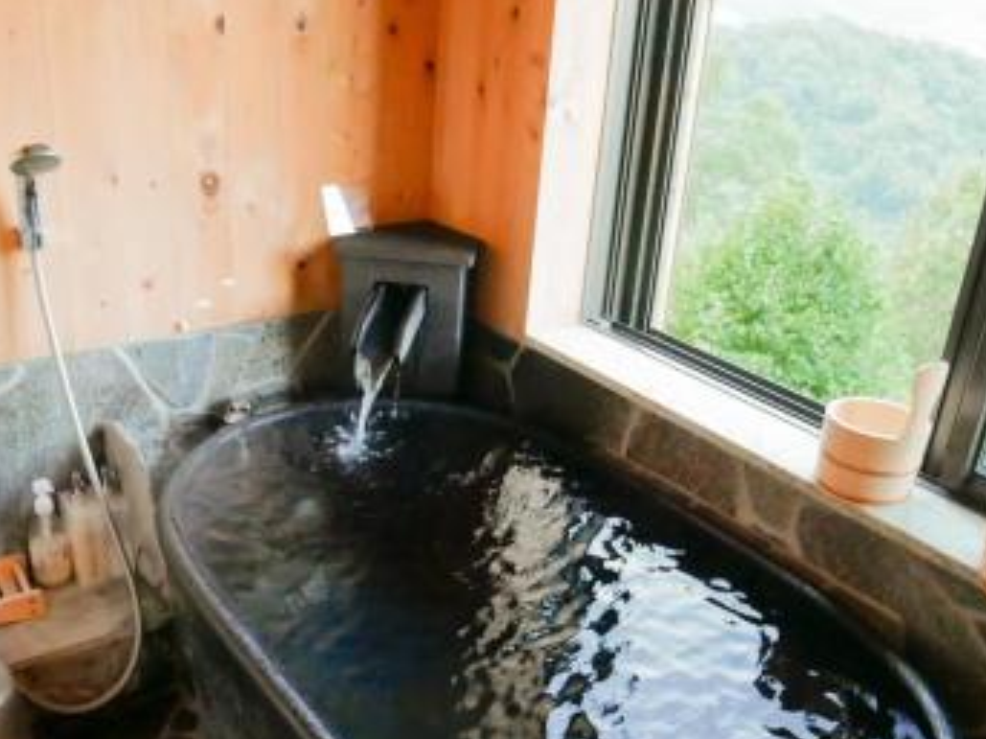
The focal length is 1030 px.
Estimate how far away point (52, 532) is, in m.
2.674
